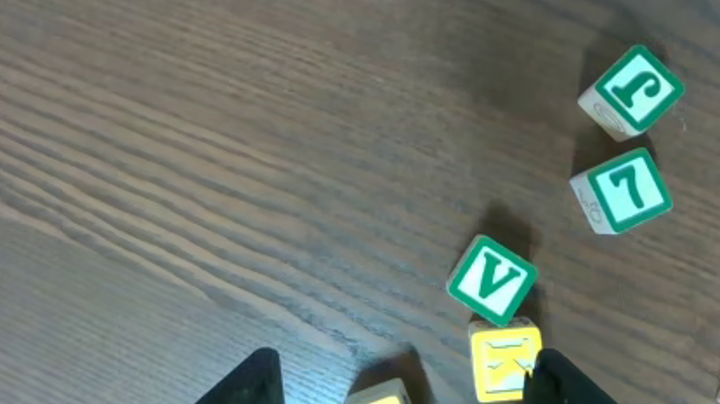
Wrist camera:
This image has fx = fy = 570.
<question>Which way should I jog the tool to line it up with the yellow block, left or right? Tell me briefly.</question>
<answer>Going by the photo, right.</answer>
<question>gripper pushed 7 cm where it points... still short of the yellow block? Reply YES or NO.</question>
<answer>YES</answer>
